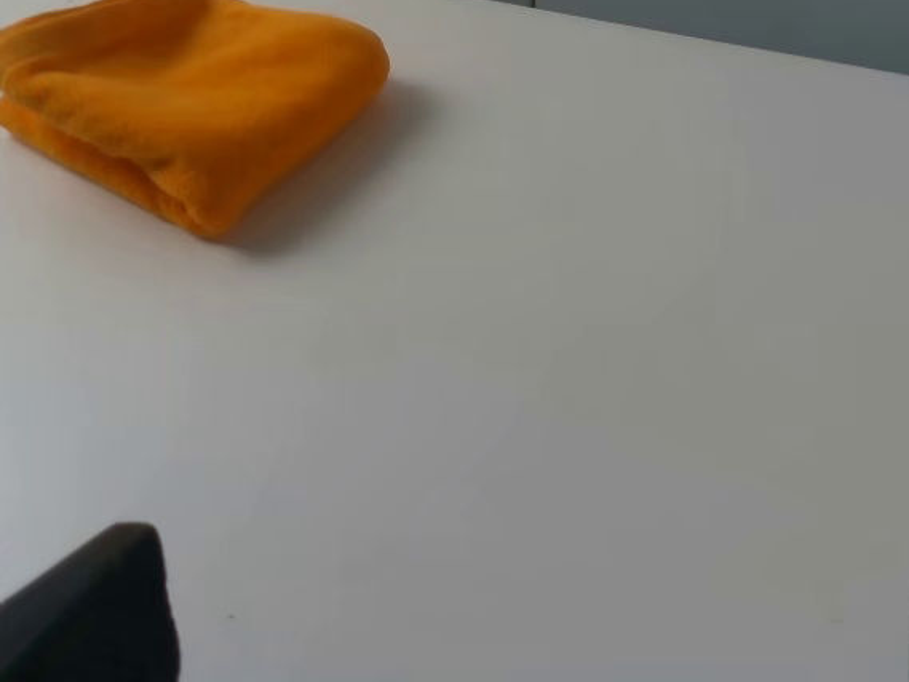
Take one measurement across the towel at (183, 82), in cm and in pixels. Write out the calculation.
Actual size ≈ 16.1 cm
Opposite edges: (46, 14), (316, 149)
Size in the image = √((316 − 46)² + (149 − 14)²) = 302 px
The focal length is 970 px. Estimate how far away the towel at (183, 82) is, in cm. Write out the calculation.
Depth = focal length × actual size / size in the image = 970 × 16.1 / 302 = 51.7 cm
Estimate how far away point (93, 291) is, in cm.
46.0
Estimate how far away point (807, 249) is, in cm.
49.2
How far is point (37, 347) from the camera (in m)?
0.439
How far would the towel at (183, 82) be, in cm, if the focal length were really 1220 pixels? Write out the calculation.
Depth = focal length × actual size / size in the image = 1220 × 16.1 / 302 = 65.0 cm
